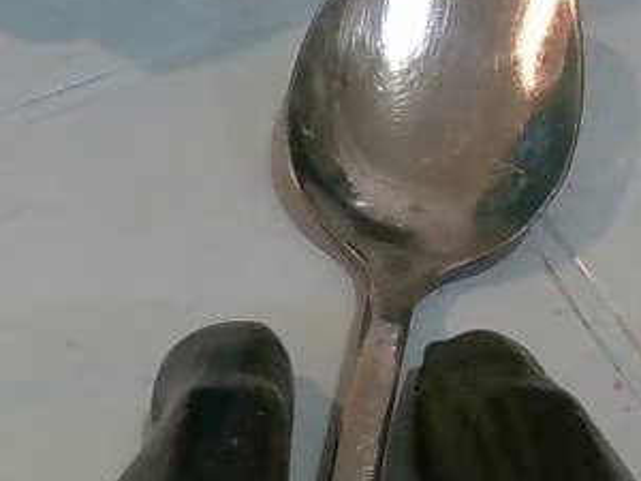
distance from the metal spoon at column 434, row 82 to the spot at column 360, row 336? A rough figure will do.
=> 0.04 metres
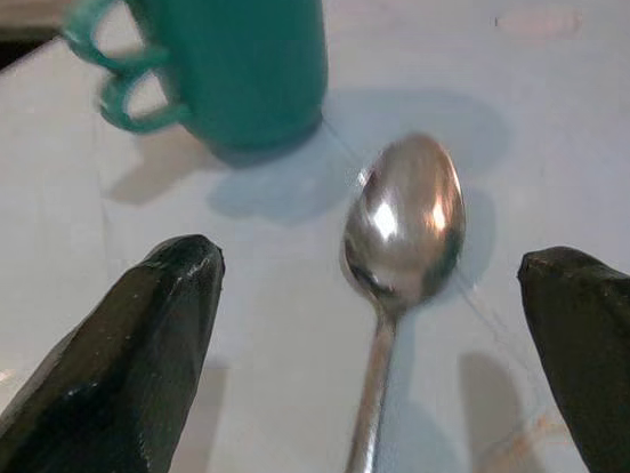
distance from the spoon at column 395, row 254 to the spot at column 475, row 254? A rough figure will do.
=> 0.03 metres
